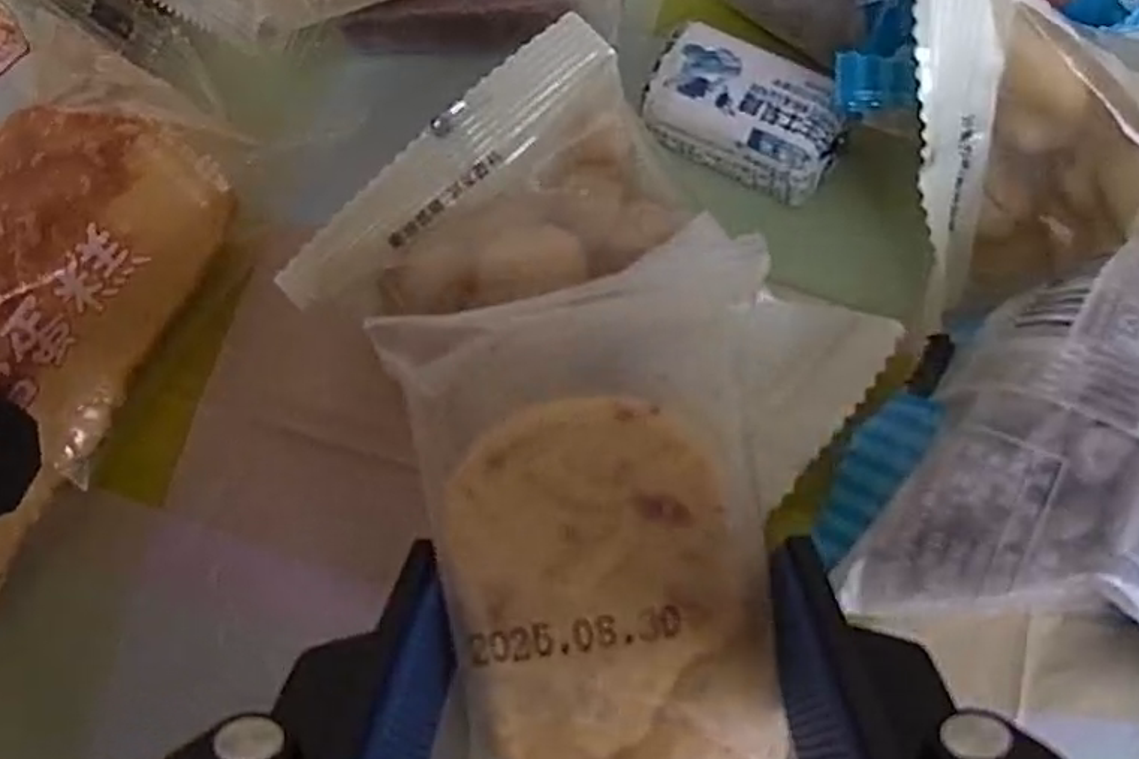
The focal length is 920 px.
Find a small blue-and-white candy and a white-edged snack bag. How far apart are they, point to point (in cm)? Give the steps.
Small blue-and-white candy: pixel (746, 113), depth ~ 15.1 cm
White-edged snack bag: pixel (1055, 147), depth ~ 12.2 cm
Difference in the image plane ~ 4.4 cm
Depth difference = 15.1 - 12.2 = 2.9 cm
Total distance = sqrt(difference in the image plane**2 + depth difference**2) = sqrt(4.4**2 + 2.9**2) = 5.3 cm
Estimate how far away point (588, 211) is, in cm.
13.8
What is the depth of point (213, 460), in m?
0.14
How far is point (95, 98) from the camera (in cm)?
11.7
